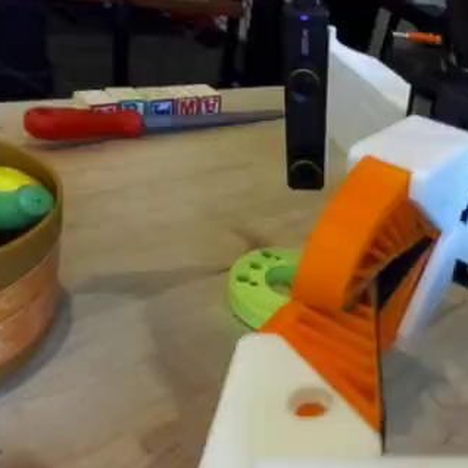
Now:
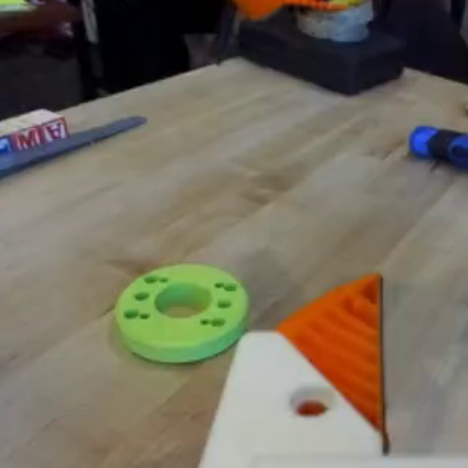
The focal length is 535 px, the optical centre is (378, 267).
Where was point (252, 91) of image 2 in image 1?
hidden
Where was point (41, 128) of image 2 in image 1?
[201, 100]
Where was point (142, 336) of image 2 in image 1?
[246, 300]
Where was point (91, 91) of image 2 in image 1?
[227, 82]
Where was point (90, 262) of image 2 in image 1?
[216, 225]
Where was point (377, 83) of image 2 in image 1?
out of view
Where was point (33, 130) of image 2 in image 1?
[193, 100]
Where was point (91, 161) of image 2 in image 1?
[234, 139]
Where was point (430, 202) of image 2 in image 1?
out of view
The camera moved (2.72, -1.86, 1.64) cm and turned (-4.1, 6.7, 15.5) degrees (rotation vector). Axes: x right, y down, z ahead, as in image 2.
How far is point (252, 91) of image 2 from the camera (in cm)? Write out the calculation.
Match in image 1: hidden, so can't triangulate
Depth ≈ 78.0 cm
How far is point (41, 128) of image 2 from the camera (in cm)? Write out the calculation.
Match in image 1: (201, 100)
Lens distortion: small
With the camera's turn undone = (201, 100) rotated by (4.1, -6.7, -15.5) degrees = (77, 114)
Shift in x = 77 - 41 = 36 px
Pixels from centre = 77 - 378 = -301 px
Depth = (focal length · move right - pixels from centre · move ahead) / shift = (535 · 2.72 - (-301) · 1.64) / 36 = (1455.2 - (-493.64)) / 36 = 1948.84 / 36 = 54.1 cm
